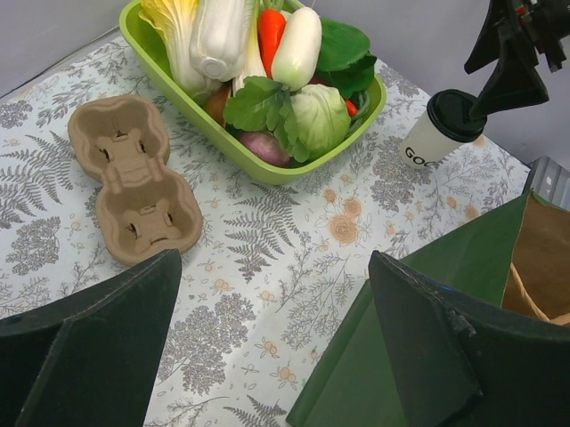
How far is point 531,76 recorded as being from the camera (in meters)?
0.360

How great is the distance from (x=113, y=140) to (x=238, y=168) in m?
0.168

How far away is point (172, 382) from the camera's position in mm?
379

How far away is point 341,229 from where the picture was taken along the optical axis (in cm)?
51.1

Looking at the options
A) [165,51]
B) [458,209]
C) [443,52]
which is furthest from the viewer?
[443,52]

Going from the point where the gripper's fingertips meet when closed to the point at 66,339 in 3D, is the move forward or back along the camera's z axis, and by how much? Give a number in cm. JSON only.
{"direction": "back", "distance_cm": 7.9}

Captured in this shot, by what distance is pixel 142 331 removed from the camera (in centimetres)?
10.9

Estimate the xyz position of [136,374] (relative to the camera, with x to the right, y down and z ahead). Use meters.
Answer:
(-0.043, 0.048, 0.105)

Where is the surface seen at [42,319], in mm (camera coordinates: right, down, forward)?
(-51, 22, 75)

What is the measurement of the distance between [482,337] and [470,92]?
750 millimetres

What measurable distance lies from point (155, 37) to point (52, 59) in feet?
0.507

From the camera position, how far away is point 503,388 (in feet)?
0.204

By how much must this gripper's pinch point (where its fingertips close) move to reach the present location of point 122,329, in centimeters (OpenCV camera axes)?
(-4.1, 1.3, -5.4)

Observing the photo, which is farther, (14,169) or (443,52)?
(443,52)

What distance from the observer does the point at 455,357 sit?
7.8 centimetres

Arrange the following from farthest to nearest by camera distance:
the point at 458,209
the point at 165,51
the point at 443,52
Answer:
the point at 443,52 > the point at 458,209 > the point at 165,51

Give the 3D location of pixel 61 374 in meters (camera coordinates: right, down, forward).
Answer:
(-0.043, 0.032, 0.069)

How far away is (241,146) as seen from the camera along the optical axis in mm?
429

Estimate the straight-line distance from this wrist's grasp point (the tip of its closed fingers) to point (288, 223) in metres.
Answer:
0.344

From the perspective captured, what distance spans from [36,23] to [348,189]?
489 millimetres

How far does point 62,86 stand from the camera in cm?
49.2

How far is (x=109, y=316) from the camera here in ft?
0.289

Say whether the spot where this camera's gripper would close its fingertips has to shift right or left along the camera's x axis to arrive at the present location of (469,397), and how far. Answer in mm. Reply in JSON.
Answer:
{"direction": "right", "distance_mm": 41}

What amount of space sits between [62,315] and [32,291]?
38.1 cm

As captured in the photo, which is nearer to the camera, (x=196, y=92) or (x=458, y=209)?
(x=196, y=92)

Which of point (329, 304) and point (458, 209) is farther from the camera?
point (458, 209)
